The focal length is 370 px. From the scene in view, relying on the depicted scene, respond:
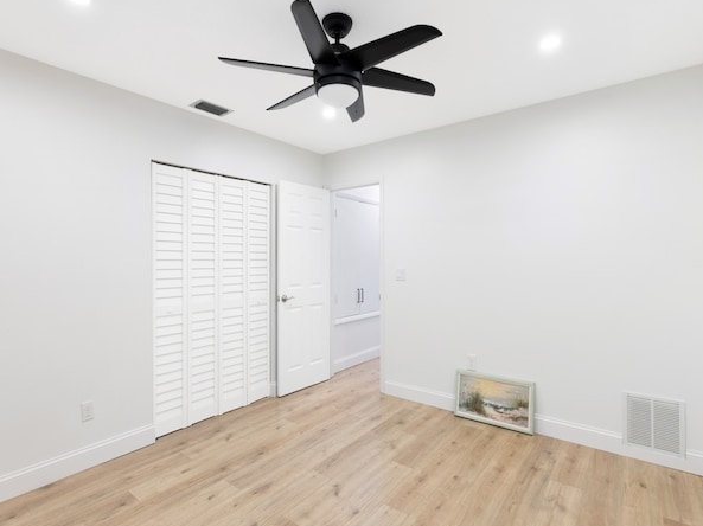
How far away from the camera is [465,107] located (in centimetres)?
305

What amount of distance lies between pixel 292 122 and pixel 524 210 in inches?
85.5

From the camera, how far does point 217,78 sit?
2609 millimetres

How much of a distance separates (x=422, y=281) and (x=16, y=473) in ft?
10.5

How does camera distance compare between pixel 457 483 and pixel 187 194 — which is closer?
pixel 457 483

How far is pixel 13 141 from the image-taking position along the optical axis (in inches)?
90.9

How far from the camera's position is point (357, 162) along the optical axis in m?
4.14

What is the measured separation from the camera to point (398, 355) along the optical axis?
381cm

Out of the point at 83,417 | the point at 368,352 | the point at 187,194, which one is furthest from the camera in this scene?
the point at 368,352

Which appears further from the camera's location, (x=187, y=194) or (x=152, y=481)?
(x=187, y=194)

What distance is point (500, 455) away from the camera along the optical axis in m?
2.66

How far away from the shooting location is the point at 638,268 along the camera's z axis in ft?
8.41

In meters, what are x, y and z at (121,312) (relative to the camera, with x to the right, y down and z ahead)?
(-1.67, 0.36, 2.77)

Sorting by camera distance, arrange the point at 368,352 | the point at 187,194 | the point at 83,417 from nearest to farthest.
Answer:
the point at 83,417 < the point at 187,194 < the point at 368,352

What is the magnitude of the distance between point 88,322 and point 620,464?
12.3 feet

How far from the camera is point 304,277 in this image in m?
4.09

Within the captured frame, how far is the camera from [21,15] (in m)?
1.96

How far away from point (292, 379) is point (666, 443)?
3103mm

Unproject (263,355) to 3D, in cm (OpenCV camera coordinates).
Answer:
(-88, 94, 381)

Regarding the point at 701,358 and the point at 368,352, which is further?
the point at 368,352

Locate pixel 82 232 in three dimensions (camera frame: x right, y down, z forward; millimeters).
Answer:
(-1819, -206, 2576)

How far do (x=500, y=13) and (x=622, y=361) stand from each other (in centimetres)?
243

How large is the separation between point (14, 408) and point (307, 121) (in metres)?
2.89
